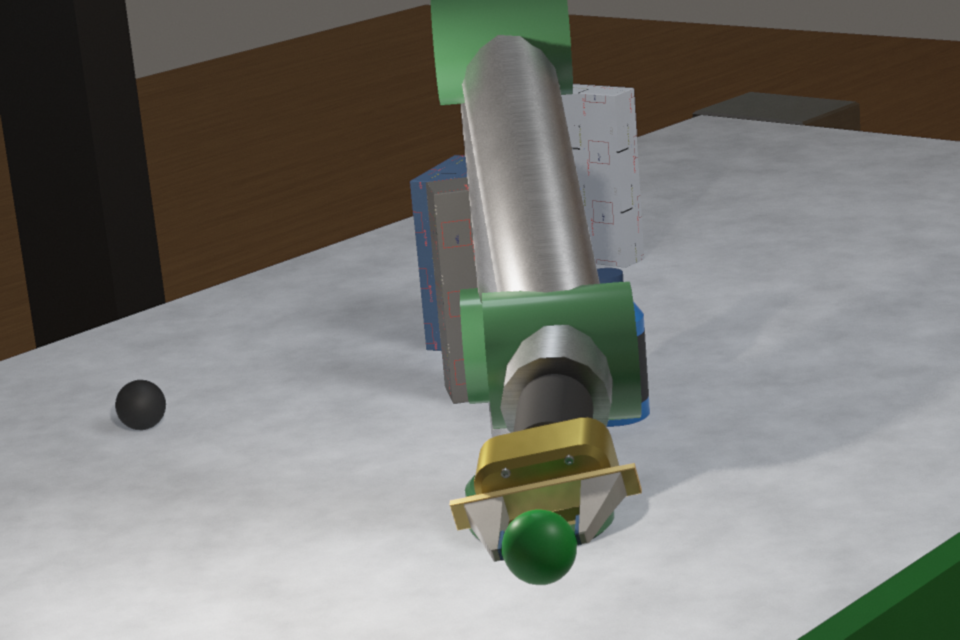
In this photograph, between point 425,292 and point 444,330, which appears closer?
point 444,330

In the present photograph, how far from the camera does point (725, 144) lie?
8.642 feet

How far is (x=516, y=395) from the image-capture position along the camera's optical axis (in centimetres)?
121.9

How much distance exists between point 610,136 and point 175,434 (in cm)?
57.1

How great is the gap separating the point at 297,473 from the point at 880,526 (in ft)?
1.527

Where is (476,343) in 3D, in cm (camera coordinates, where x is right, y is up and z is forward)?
(-0.2, -1.6, 148.4)

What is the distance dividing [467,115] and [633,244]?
0.803m

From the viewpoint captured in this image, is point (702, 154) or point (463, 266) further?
point (702, 154)

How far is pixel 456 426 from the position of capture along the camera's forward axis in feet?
5.817

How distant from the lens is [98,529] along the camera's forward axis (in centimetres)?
162.6

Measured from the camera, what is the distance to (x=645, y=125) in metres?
5.939

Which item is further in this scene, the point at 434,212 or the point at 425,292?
the point at 425,292

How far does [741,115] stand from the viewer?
10.762 feet

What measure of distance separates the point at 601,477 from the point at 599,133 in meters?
1.064

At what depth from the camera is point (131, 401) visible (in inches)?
71.04

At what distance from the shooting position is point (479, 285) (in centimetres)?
149.2

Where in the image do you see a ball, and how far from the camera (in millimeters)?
(539,547), 1053 millimeters

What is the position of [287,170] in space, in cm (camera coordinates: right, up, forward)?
(-51.5, 40.0, 578.4)
